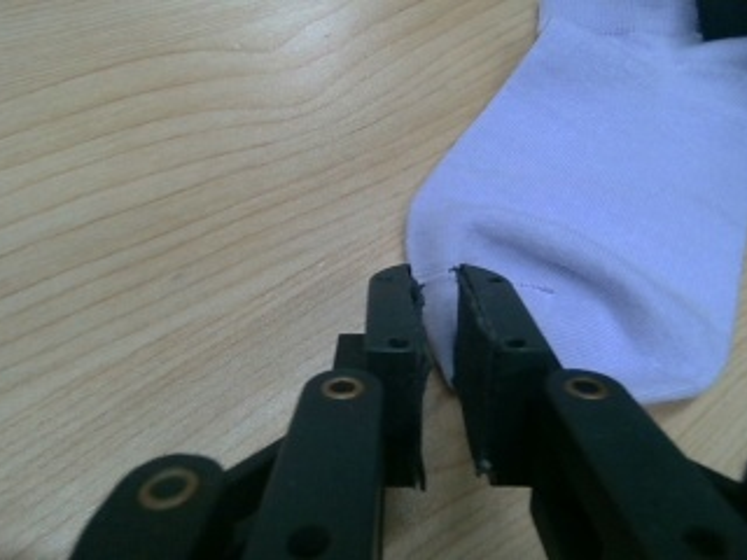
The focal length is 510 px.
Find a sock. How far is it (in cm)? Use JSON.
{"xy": [587, 194], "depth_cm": 12.6}
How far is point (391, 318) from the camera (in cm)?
8.0
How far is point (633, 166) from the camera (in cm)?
13.7
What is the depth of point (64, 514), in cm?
8.9
